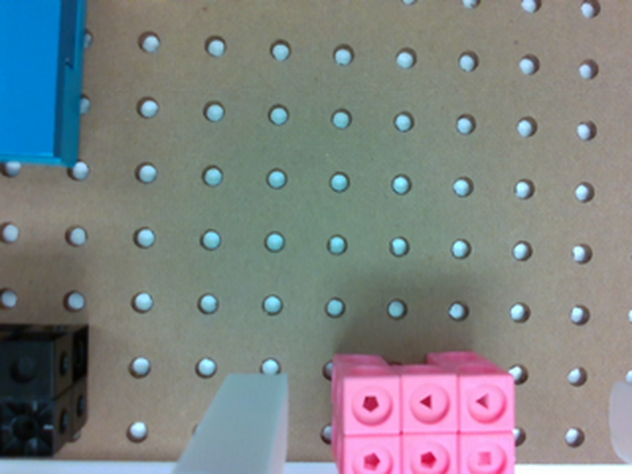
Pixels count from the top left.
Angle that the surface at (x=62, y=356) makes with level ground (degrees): 90
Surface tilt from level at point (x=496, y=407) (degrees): 20
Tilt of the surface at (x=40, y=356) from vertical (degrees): 79
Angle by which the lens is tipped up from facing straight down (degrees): 5
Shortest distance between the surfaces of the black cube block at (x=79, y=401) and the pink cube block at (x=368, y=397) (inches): 3.6
